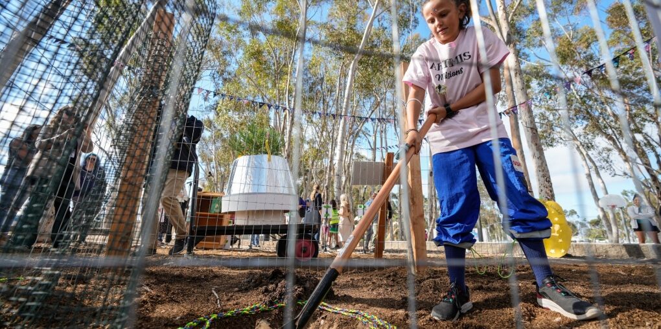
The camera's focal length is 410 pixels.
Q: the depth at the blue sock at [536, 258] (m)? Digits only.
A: 1.32
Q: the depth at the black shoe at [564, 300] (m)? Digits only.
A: 1.22
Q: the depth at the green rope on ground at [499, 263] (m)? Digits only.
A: 1.96
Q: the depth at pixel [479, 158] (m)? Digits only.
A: 1.45
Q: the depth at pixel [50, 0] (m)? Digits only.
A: 1.13
